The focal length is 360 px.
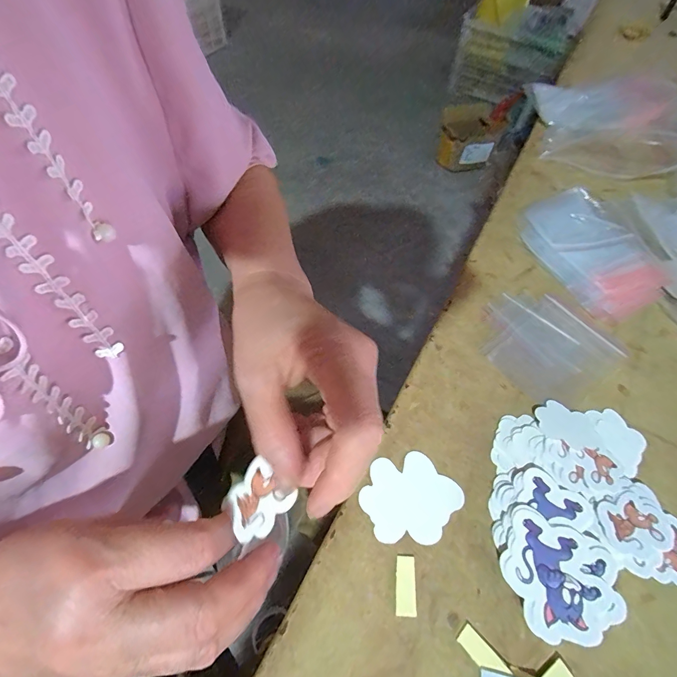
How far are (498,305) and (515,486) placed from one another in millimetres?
148

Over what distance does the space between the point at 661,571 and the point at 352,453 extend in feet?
0.698

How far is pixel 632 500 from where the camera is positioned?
0.228 metres

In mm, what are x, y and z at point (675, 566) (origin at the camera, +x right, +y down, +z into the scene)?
(200, 135, 214)

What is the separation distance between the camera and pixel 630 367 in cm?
28.6

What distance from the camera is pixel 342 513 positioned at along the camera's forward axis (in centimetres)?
22.5

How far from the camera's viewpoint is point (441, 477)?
236 mm

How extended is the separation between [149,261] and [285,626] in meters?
0.224

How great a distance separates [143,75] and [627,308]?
39.8 cm

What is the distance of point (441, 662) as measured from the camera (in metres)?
0.189

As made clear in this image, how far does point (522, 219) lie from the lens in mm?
374

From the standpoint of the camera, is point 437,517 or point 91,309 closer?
point 91,309

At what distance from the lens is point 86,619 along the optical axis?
14.0cm

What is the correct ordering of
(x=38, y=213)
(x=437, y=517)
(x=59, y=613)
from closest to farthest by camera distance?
(x=59, y=613) < (x=38, y=213) < (x=437, y=517)

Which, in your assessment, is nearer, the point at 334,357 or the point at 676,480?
the point at 334,357

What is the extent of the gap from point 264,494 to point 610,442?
23.6 centimetres

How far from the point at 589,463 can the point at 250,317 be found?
0.779 ft

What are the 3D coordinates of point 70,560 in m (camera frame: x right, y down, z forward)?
(-0.110, 0.091, 0.148)

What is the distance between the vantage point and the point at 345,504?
0.745 feet

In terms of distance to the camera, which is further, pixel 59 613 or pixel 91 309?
pixel 91 309

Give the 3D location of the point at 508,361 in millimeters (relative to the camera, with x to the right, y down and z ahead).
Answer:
(134, 18, 284)

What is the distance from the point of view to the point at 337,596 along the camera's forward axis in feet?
0.661

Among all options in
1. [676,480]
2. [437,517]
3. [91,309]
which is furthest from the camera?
[676,480]
